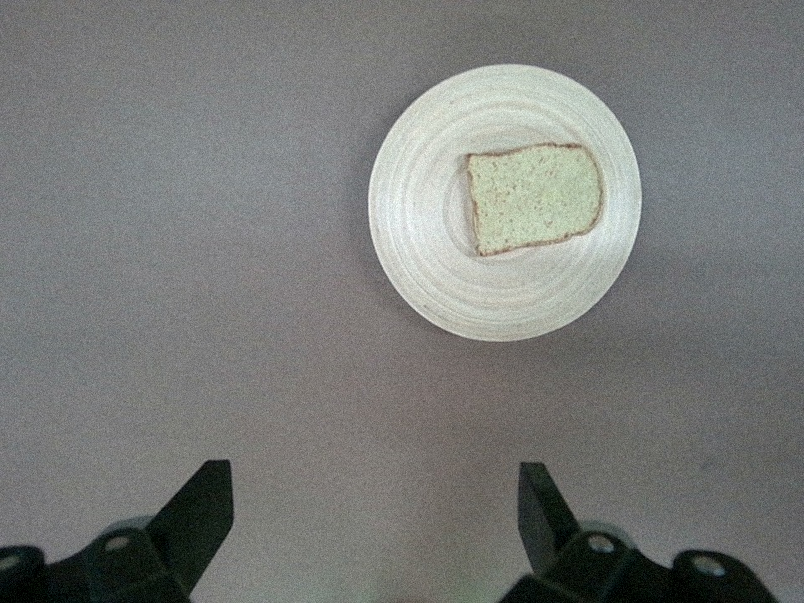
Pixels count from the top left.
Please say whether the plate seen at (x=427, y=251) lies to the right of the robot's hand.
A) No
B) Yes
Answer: B
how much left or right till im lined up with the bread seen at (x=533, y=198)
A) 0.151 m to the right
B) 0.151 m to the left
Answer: A
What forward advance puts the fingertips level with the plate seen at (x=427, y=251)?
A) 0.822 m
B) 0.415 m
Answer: B
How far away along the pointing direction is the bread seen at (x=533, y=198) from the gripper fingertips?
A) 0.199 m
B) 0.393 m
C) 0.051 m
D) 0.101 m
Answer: B
